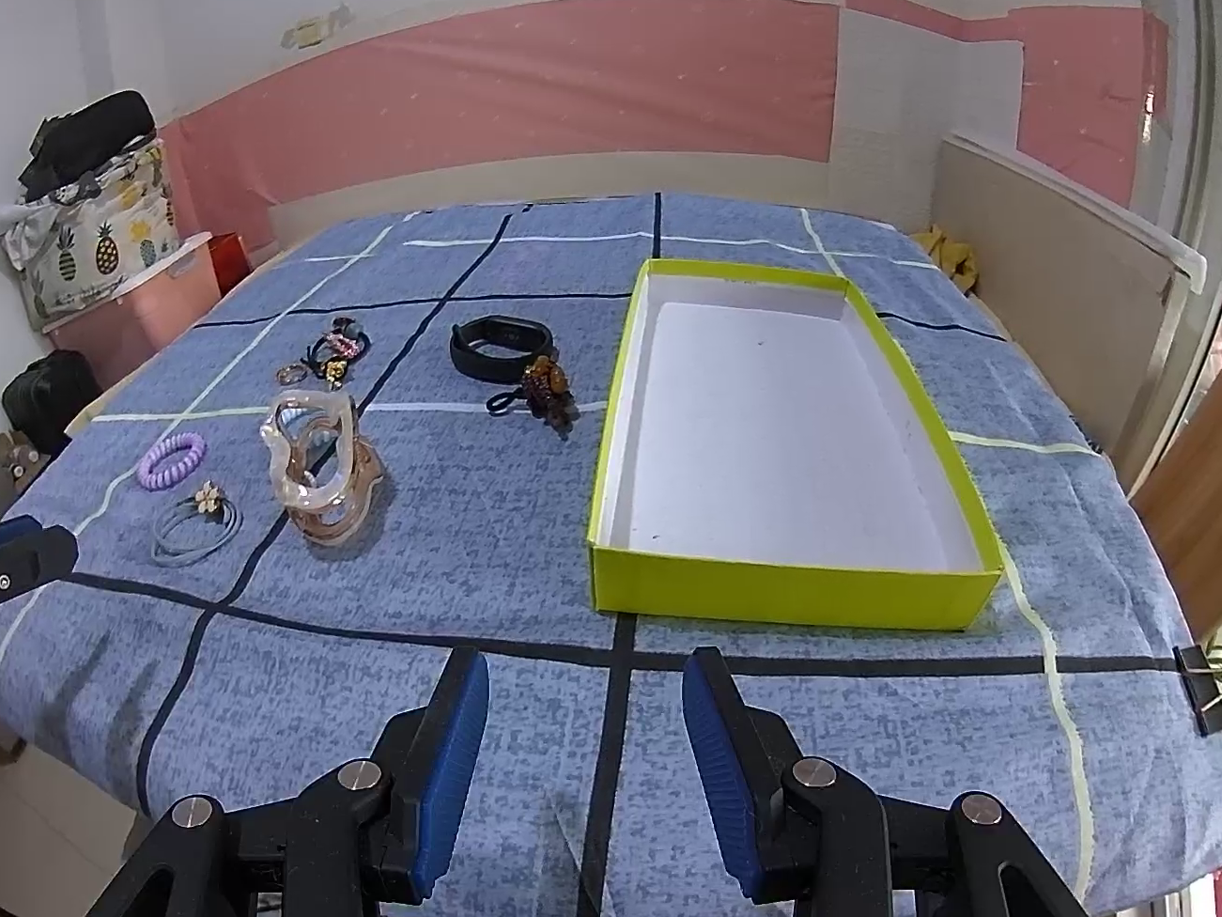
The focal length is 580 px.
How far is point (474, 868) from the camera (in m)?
0.137
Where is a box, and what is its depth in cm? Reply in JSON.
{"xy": [781, 471], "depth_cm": 25.2}
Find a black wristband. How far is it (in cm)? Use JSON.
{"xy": [530, 339], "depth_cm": 34.6}
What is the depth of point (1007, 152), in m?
0.812
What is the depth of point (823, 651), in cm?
17.9
